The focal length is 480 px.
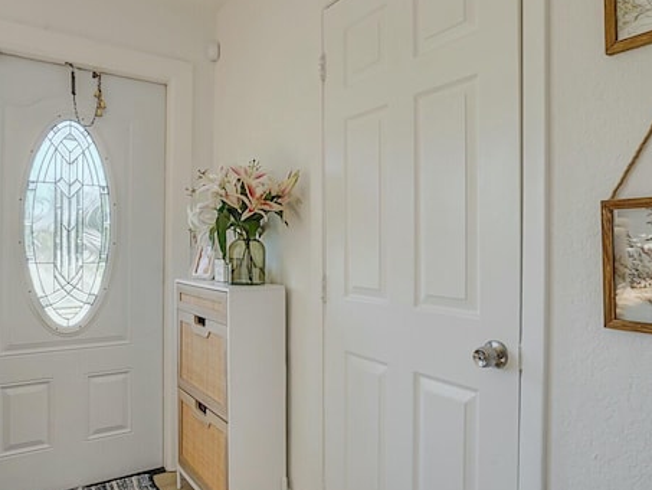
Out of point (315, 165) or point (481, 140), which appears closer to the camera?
point (481, 140)

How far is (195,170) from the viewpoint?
2650 millimetres

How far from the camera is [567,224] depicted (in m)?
1.08

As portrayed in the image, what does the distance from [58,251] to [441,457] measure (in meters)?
1.99

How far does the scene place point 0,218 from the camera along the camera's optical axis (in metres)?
2.20

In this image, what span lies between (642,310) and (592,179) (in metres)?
0.29

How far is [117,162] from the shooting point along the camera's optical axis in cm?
248

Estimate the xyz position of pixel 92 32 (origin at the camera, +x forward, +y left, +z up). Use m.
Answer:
(2.37, 1.17, 1.07)

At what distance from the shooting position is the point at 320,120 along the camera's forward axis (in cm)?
184

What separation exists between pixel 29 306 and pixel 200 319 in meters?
0.90

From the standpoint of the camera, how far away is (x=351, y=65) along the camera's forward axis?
5.56 ft

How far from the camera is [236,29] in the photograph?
8.18 feet

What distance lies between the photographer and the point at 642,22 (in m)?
0.95

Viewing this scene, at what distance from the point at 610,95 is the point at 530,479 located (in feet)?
2.87

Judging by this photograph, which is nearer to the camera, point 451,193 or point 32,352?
point 451,193

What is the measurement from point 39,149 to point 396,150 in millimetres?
1799

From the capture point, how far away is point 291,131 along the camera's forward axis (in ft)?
6.65

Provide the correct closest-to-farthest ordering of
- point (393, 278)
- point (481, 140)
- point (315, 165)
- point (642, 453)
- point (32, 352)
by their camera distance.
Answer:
point (642, 453) → point (481, 140) → point (393, 278) → point (315, 165) → point (32, 352)

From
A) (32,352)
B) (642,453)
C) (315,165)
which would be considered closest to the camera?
(642,453)

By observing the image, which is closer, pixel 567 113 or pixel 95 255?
pixel 567 113

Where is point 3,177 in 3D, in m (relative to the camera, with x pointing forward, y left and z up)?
(2.21, 1.51, 0.31)

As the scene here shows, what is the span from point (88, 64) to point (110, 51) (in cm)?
13

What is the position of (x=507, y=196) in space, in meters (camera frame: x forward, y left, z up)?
(1.19, -0.45, 0.12)
